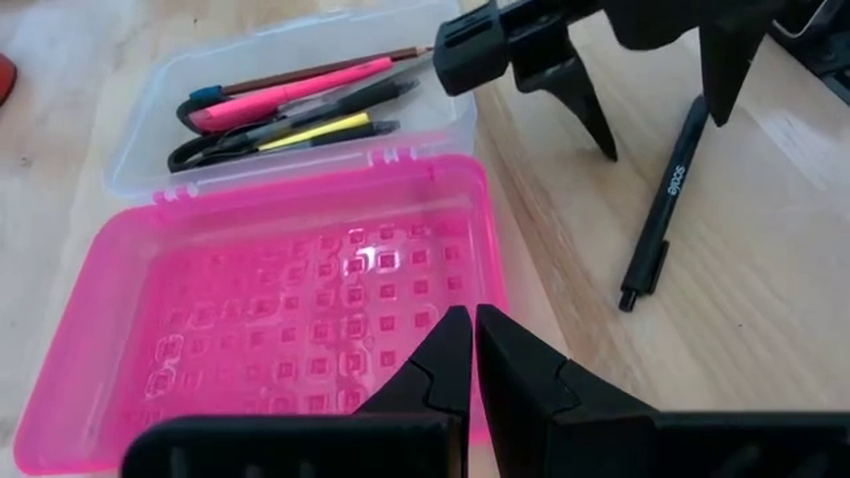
Numbering them 1 and 2 from the left in this photo, which gets number 1, the black pen near (651, 250) or the brown pencil near (405, 53)?
Answer: The brown pencil.
Suppose the black pen near (651, 250) and the yellow pen near (359, 120) trade spots. Would the black pen near (651, 250) then be the one farther right in the image?
Answer: No.
Which direction, right or left, would the brown pencil near (405, 53) need to go to end up on the other side of the pink pen near (253, 106) as seen by the camera?
Answer: Left.
